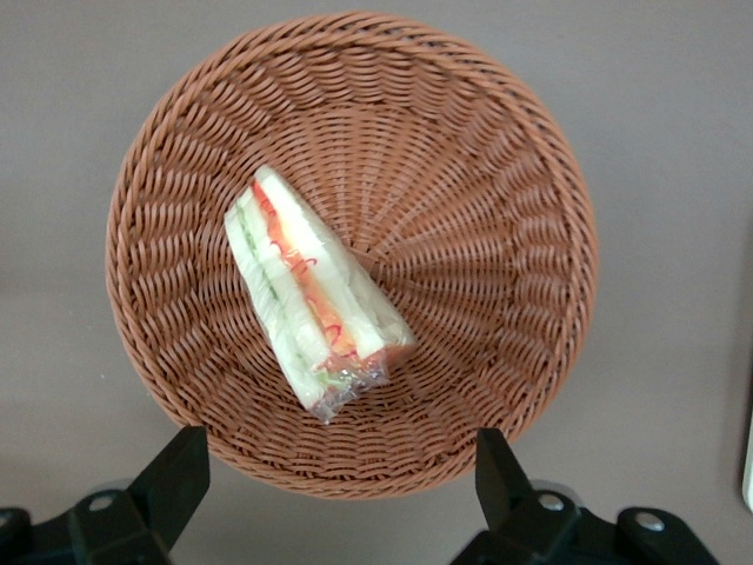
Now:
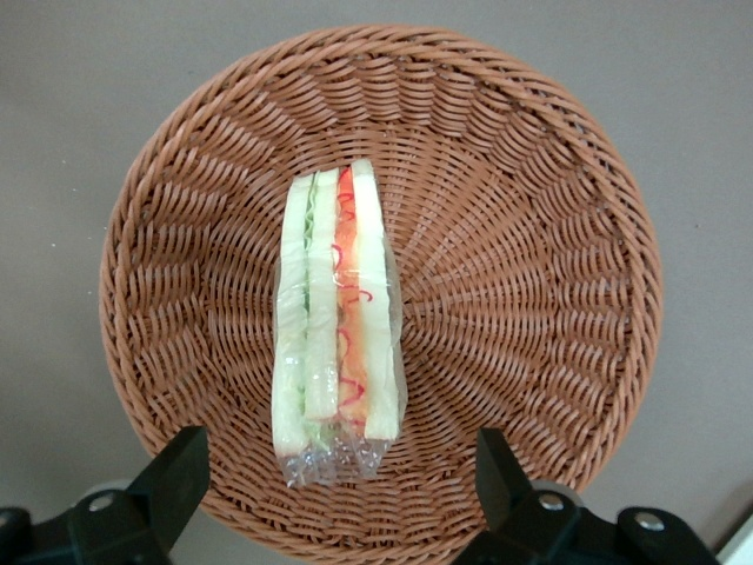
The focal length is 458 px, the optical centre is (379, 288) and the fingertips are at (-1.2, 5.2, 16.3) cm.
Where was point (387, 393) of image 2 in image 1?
[363, 318]
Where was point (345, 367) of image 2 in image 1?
[322, 320]
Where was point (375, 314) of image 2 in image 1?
[324, 269]
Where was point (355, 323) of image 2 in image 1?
[313, 284]
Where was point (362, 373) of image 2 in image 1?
[333, 315]
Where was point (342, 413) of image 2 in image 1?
[336, 352]
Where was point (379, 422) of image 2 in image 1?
[366, 341]
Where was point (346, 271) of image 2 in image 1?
[288, 253]
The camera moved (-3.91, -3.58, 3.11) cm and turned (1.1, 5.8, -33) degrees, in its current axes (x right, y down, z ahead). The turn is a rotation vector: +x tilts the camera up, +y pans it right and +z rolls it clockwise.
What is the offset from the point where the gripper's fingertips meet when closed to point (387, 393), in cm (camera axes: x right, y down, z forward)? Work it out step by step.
In image 1: (363, 318)
Lens distortion: small
Corrected for the turn = (363, 318) rotated by (-1.1, -5.8, 33) degrees = (302, 300)
Parallax in y = 300 − 393 = -93 px
Pixels from centre = 300 − 288 = 12 px
Depth = (focal length × move down − pixels from centre × move ahead) / parallax = (458 × (-3.58) − 12 × 3.11) / (-93) = (-1639.64 − 37.32) / (-93) = -1676.96 / (-93) = 18.0 cm
Right of the camera = (x − centre x) × depth / focal length = (387 − 379) × 18.0 / 458 = 0.3 cm
Down from the camera = (y − centre y) × depth / focal length = (393 − 288) × 18.0 / 458 = 4.1 cm
Offset = (right, down, depth) − fingertips = (0.3, 4.1, 18.0) − (-1.2, 5.2, 16.3) = (1.5, -1.1, 1.7) cm
Between the fingers? no
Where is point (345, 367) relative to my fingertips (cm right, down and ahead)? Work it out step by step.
In image 1: (322, 320)
Lens distortion: small
Corrected for the turn = (322, 320) rotated by (-1.1, -5.8, 33) degrees = (266, 279)
Parallax in y = 279 − 367 = -88 px
Pixels from centre = 279 − 288 = -9 px
Depth = (focal length × move down − pixels from centre × move ahead) / parallax = (458 × (-3.58) − (-9) × 3.11) / (-88) = (-1639.64 − (-27.99)) / (-88) = -1611.65 / (-88) = 18.3 cm
Right of the camera = (x − centre x) × depth / focal length = (345 − 379) × 18.3 / 458 = -1.4 cm
Down from the camera = (y − centre y) × depth / focal length = (367 − 288) × 18.3 / 458 = 3.2 cm
Offset = (right, down, depth) − fingertips = (-1.4, 3.2, 18.3) − (-1.2, 5.2, 16.3) = (-0.2, -2.0, 2.0) cm
Between the fingers? no
